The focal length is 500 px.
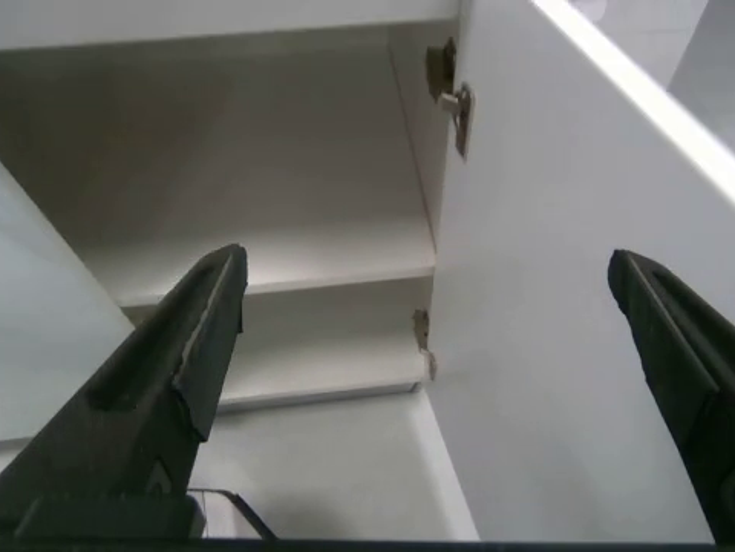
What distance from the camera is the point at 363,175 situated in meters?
0.673

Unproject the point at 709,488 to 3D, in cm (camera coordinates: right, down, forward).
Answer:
(6.0, 3.7, 8.4)

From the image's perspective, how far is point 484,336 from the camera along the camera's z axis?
467 mm

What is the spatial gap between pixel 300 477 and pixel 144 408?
2.686 feet

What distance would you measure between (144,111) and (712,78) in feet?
5.326

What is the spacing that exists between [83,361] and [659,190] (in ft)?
2.237

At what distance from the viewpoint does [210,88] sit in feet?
2.572

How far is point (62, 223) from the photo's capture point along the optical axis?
64.6 centimetres

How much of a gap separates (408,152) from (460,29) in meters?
0.337

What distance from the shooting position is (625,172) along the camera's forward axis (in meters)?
0.216

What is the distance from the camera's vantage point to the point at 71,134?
73.1cm

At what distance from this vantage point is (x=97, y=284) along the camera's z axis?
536 millimetres

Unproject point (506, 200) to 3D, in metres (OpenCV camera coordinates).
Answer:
(0.098, -0.054, 0.348)

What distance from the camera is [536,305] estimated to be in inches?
13.32

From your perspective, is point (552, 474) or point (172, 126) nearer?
point (552, 474)

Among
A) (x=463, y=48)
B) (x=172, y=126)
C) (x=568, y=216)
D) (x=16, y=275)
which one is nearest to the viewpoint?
(x=568, y=216)

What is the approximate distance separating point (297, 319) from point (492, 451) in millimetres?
433

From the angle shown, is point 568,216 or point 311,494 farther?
point 311,494

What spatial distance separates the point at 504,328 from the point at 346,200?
0.310m

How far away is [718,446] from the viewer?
0.264 feet

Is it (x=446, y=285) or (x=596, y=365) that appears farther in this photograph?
(x=446, y=285)

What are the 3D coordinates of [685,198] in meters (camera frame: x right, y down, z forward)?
(0.123, -0.030, 0.186)

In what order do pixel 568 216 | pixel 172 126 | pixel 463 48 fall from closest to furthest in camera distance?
pixel 568 216 → pixel 463 48 → pixel 172 126
